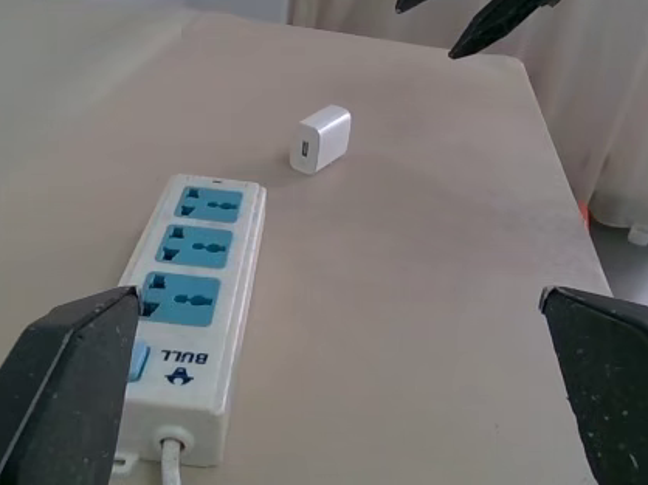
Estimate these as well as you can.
Suppose a calibration error shifted a marker from the white charger to the power strip. In which direction is the shift, right or left?

Left.

If the power strip were shoved straight toward the white charger, which way would it slide in the camera's view, left or right?

Right.

Viewed upside down, would the power strip look higher in the photo than the white charger?

Yes.

